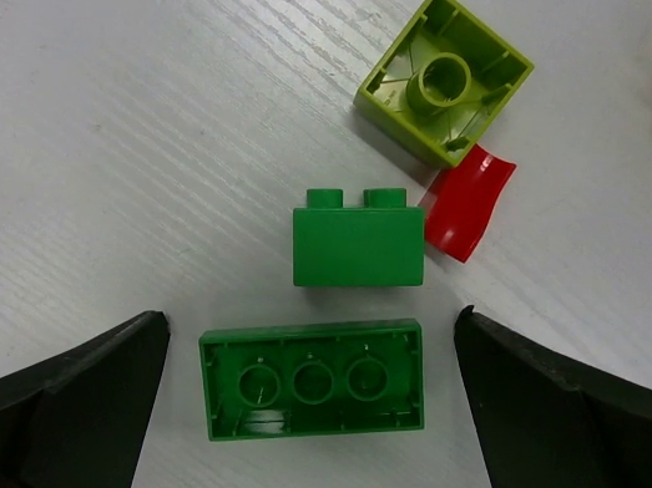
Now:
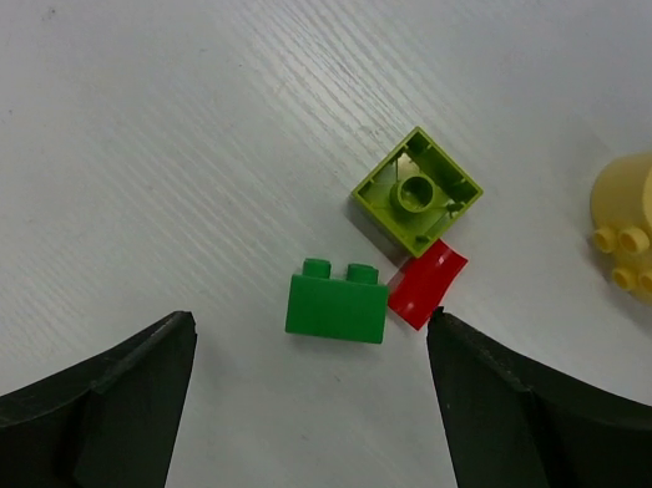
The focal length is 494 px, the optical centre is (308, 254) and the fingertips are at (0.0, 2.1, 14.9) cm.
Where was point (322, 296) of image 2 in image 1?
[337, 234]
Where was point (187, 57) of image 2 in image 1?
out of view
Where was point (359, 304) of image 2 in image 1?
[386, 237]
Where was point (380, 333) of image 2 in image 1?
[419, 271]
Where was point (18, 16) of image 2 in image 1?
out of view
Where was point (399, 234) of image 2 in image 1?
[426, 141]
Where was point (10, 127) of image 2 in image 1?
out of view
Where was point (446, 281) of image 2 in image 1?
[492, 196]
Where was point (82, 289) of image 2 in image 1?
[35, 267]
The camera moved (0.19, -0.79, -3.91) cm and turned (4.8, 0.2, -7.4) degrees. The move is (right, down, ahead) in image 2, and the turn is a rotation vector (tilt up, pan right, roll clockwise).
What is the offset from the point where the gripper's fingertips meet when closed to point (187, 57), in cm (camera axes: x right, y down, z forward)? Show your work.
Match in image 1: out of view, so can't triangulate
Depth by eye ≈ 18.2 cm
Right of the camera = (x − centre x) × depth ÷ focal length = (187 − 308) × 18.2 ÷ 494 = -4.5 cm
Down from the camera = (y − centre y) × depth ÷ focal length = (57 − 254) × 18.2 ÷ 494 = -7.3 cm
Offset = (right, down, depth) − fingertips = (-4.5, -7.3, 18.2) − (0.0, 2.1, 14.9) = (-4.5, -9.4, 3.3) cm
Between the fingers? no
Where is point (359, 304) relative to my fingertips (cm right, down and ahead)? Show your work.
Match in image 1: (386, 237)
Lens distortion: small
Corrected for the turn = (386, 237) rotated by (-4.8, -0.2, 7.4) degrees = (383, 288)
Disparity in x = 383 − 359 = 24 px
Pixels from centre = 383 − 308 = 75 px
Depth = (focal length × move right − pixels from centre × move ahead) ÷ disparity = (494 × 0.19 − 75 × (-3.91)) ÷ 24 = (93.86 − (-293.25)) ÷ 24 = 387.11 ÷ 24 = 16.1 cm
Right of the camera = (x − centre x) × depth ÷ focal length = (359 − 308) × 16.1 ÷ 494 = 1.7 cm
Down from the camera = (y − centre y) × depth ÷ focal length = (304 − 254) × 16.1 ÷ 494 = 1.6 cm
Offset = (right, down, depth) − fingertips = (1.7, 1.6, 16.1) − (0.0, 2.1, 14.9) = (1.7, -0.5, 1.2) cm
Between the fingers? maybe
